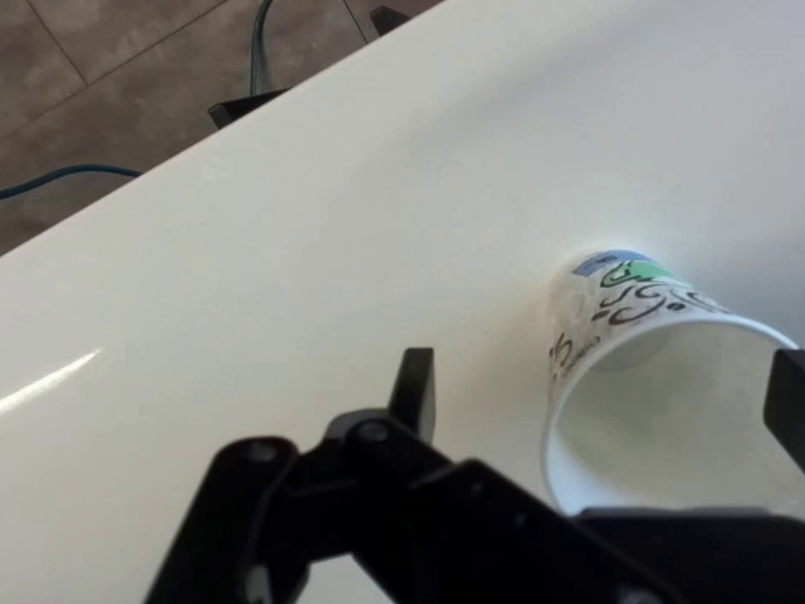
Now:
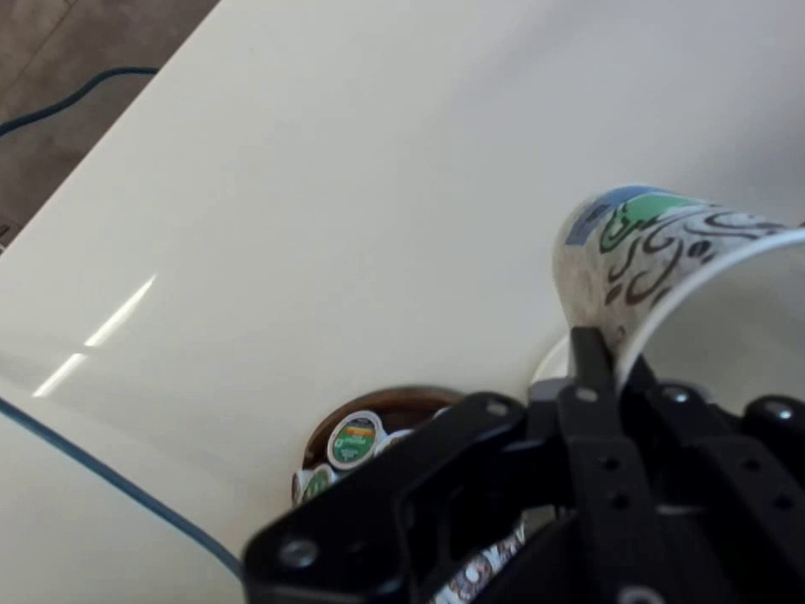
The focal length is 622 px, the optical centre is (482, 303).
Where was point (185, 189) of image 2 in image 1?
[15, 389]
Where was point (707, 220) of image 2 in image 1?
moved
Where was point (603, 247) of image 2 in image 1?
moved
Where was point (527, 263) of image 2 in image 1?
hidden
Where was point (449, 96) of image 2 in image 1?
[394, 361]
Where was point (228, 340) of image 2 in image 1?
[26, 578]
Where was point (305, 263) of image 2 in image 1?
[156, 510]
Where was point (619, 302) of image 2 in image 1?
moved
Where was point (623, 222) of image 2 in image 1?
moved
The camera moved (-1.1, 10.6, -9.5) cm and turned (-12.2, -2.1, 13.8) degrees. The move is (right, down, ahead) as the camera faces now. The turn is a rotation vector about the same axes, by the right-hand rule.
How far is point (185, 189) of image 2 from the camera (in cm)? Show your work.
Same point in image 1: (15, 389)
Lens distortion: small
Without the rotation = (15, 389) rotated by (12.2, 2.1, -13.8) degrees = (77, 358)
Shift in y = 358 - 189 = 169 px
Pixels from centre = 358 - 303 = 55 px
Depth = (focal length * move down - pixels from centre * move ahead) / shift = (622 * 10.6 - 55 * (-9.5)) / 169 = (6593.2 - (-522.5)) / 169 = 7115.7 / 169 = 42.1 cm
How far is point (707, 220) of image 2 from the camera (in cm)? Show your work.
Same point in image 1: it moved, so can't triangulate
Estimated depth: about 16.0 cm
